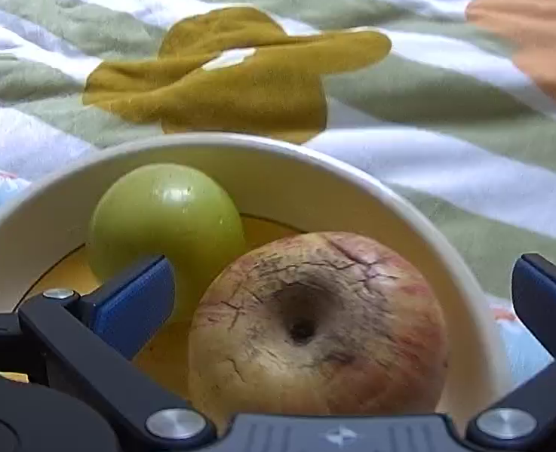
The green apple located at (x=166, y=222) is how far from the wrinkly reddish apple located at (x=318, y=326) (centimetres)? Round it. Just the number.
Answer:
6
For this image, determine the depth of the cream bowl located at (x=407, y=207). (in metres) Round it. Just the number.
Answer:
0.20
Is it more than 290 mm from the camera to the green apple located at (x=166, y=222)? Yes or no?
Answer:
No
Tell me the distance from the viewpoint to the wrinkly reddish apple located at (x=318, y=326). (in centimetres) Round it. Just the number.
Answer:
14
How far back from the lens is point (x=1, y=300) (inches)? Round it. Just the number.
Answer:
8
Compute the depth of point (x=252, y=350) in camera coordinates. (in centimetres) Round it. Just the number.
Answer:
14
